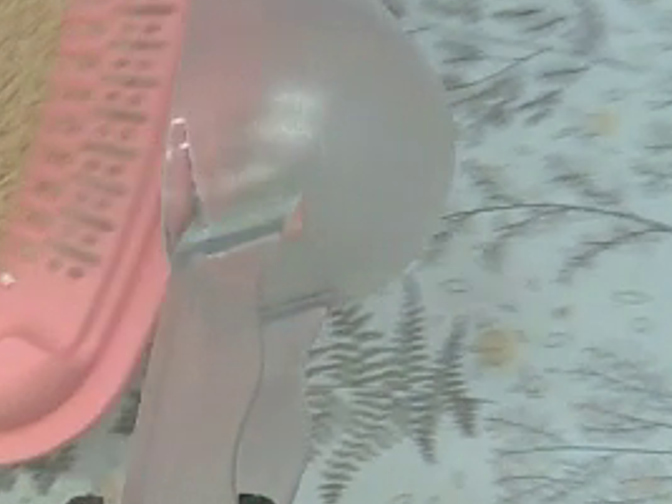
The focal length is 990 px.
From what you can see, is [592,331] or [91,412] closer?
[91,412]

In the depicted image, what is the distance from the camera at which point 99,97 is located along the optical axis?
0.362 meters

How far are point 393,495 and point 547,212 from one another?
129mm

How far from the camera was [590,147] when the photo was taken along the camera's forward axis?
0.420 m

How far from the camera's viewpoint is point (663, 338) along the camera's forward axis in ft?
1.317

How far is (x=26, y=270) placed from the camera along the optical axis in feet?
1.164

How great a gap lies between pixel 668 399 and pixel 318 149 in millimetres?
262

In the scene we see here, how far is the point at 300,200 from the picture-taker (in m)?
0.179

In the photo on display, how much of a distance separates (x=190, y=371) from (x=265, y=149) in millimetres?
44

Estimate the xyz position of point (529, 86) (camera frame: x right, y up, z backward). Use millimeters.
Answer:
(76, 65, -428)

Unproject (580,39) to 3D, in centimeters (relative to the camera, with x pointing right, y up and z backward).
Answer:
(9.5, 8.3, -42.9)

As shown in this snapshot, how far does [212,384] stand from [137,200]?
20.4 centimetres

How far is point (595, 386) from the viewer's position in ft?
1.319

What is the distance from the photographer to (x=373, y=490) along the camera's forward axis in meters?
0.408

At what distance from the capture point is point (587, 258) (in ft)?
1.352

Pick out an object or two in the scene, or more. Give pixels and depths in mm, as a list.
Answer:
- scoop (308, 132): 183 mm
